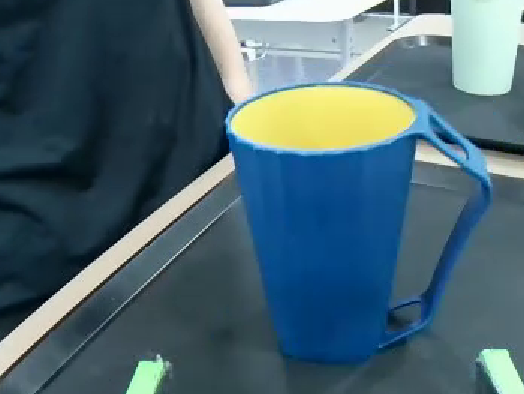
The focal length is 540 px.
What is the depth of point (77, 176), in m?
0.40
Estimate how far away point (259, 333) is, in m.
0.28
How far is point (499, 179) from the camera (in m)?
0.38
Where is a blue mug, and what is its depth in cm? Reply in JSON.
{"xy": [322, 152], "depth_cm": 18.7}
